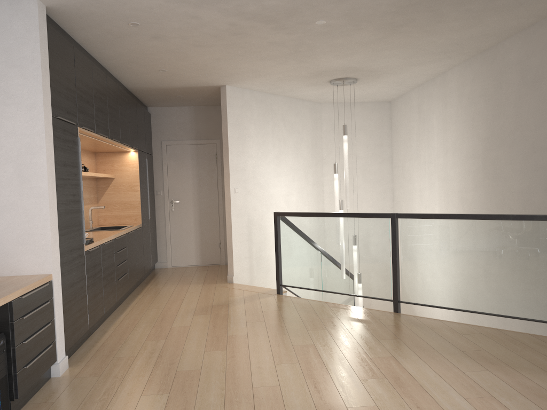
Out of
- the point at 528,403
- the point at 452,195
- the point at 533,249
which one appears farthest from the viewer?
the point at 452,195

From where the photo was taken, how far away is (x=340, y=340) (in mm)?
3974

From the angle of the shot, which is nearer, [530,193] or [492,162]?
[530,193]

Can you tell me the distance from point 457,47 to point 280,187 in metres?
3.26

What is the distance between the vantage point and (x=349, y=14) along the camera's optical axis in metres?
3.88

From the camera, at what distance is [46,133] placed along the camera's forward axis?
3.38 meters

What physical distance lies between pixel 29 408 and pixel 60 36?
8.98ft

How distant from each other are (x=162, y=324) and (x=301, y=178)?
12.4 ft

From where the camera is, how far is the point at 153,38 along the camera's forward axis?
4.31 meters

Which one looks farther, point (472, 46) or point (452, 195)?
point (452, 195)

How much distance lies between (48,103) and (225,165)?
3198 mm

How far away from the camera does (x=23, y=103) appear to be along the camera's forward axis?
3341 millimetres

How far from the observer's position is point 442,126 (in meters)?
6.25

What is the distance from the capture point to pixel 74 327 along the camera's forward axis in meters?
3.81

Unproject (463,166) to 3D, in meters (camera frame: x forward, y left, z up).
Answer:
(5.71, -2.30, 0.46)

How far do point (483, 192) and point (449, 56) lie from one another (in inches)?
62.2

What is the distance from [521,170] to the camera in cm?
458

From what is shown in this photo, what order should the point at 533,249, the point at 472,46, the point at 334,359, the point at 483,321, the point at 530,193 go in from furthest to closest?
the point at 483,321
the point at 472,46
the point at 530,193
the point at 533,249
the point at 334,359

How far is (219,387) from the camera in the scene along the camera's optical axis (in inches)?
124

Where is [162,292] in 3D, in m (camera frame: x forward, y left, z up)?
(6.08, 1.43, -1.13)

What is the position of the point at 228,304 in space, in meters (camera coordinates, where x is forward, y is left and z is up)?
(5.37, 0.51, -1.12)

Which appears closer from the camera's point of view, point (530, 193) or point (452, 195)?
point (530, 193)

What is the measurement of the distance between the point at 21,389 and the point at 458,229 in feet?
12.0
